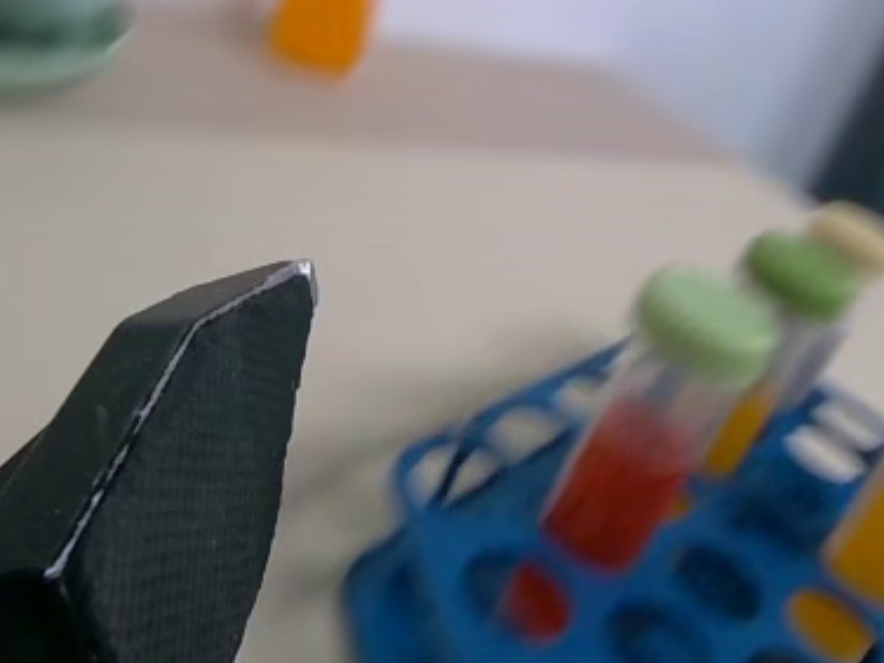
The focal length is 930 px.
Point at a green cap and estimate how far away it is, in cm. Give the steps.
Pixel: (704, 325)
Edge pixels: (642, 287), (767, 362)
Size in the image = sqrt((767 - 642)**2 + (362 - 287)**2) = 146 px
Physical size ~ 3.4 cm
Distance from the camera = focal length * physical size / size in the image = 930 * 3.4 / 146 = 21.7 cm
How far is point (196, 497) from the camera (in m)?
0.072
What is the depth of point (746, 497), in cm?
29.0
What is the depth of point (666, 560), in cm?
24.7
